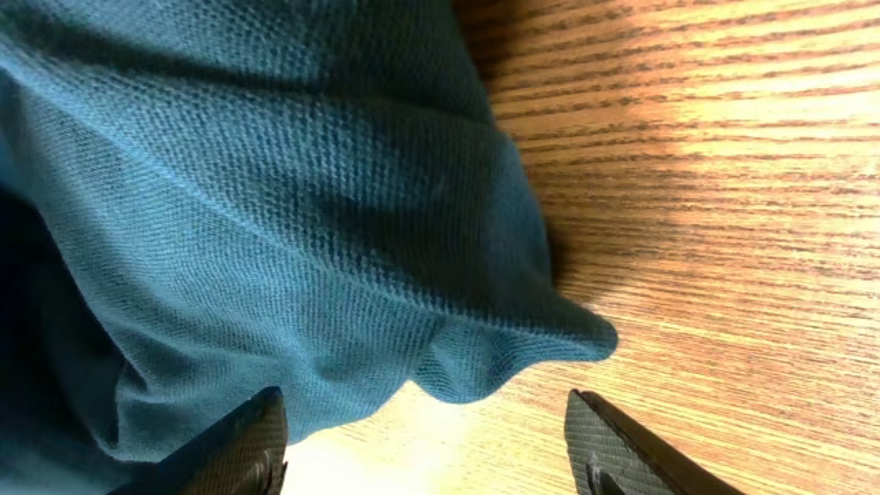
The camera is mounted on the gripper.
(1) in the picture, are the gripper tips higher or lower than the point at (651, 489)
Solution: higher
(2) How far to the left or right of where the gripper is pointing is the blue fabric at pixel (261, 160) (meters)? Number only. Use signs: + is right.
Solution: -0.023
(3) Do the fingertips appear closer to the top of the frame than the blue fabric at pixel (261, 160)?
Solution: no
